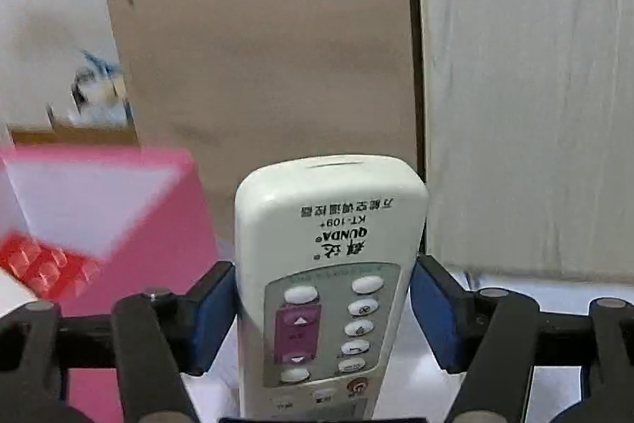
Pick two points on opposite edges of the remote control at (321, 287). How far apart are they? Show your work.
Actual size ≈ 4.1 cm
Edge pixels: (237, 287), (407, 287)
Size in pixels = 407 - 237 = 170 px
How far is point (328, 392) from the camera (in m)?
0.136
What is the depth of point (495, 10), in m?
0.542
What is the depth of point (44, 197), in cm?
40.9
